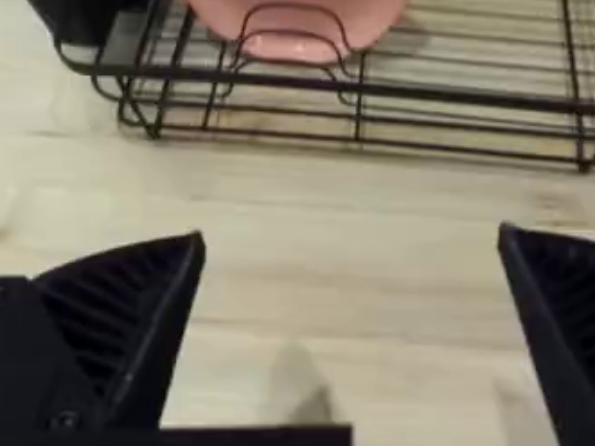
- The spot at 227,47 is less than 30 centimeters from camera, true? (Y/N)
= N
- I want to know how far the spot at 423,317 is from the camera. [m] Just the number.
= 0.419
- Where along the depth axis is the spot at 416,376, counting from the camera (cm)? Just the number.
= 40.2
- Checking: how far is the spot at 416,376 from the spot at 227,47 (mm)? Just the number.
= 296
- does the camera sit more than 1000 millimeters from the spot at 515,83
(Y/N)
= N
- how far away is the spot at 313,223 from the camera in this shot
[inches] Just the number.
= 17.8
